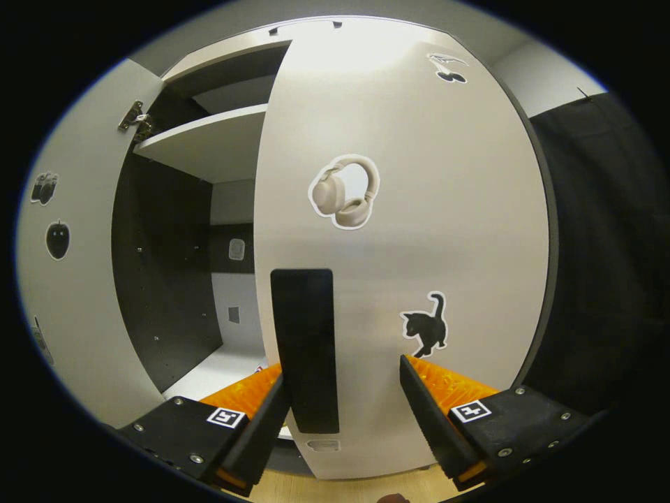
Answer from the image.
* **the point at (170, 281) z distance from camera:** 0.314 m
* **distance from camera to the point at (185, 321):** 0.344 m
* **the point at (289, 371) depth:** 0.114 m
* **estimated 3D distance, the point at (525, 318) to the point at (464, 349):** 0.072 m
